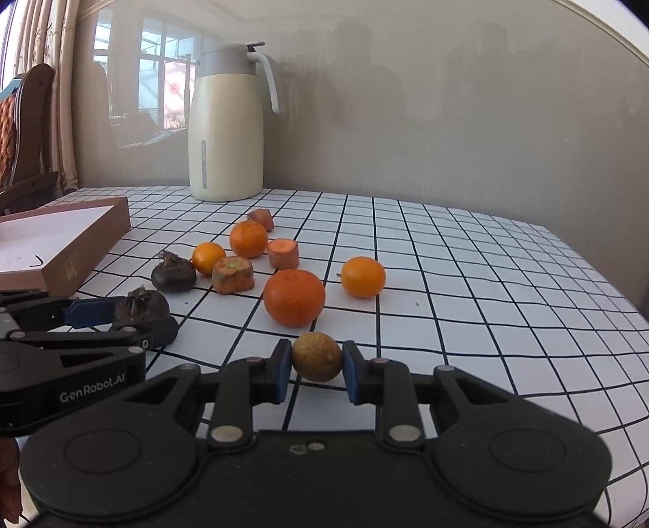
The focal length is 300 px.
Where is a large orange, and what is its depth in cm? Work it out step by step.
Position in the image: (294, 294)
Opposite edges: (263, 298), (324, 298)
Size in the image = 324 − 263 = 61 px
True size ≈ 4.2 cm
Distance = focal length × true size / size in the image = 300 × 4.2 / 61 = 20.7 cm
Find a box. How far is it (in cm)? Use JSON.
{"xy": [57, 257], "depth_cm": 19.4}
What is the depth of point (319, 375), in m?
0.134
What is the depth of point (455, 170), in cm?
51.7
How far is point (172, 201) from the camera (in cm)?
48.2
